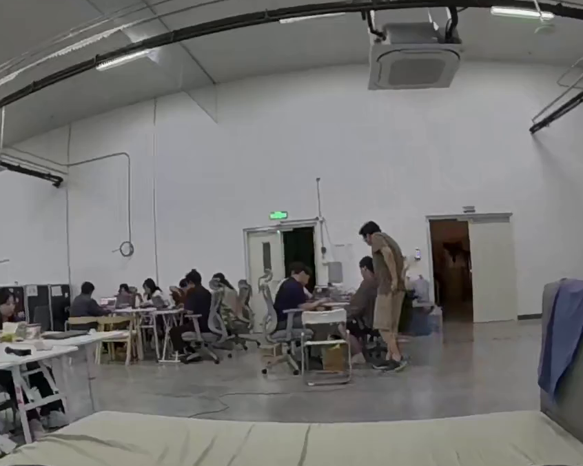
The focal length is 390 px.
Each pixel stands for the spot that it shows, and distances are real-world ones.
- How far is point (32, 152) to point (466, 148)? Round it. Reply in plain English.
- Measured in 3D, the distance from point (32, 152) to point (466, 148) is 35 feet.
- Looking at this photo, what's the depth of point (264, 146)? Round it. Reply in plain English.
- Point (264, 146) sits 26 feet from the camera.
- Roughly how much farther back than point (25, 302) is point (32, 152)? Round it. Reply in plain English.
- Taking point (25, 302) as the reference, point (32, 152) is farther away by 7 feet.
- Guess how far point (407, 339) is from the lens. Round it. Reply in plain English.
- The camera sees point (407, 339) at a depth of 19 feet.
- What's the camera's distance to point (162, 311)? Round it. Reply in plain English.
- The range from the camera to point (162, 311) is 17 feet.
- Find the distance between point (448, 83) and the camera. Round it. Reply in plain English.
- In this image, the depth of point (448, 83) is roughly 14 feet.
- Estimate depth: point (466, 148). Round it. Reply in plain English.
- The estimated depth of point (466, 148) from the camera is 24 feet.
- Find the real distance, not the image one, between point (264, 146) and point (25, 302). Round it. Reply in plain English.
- The distance from point (264, 146) to point (25, 302) is 20 feet.
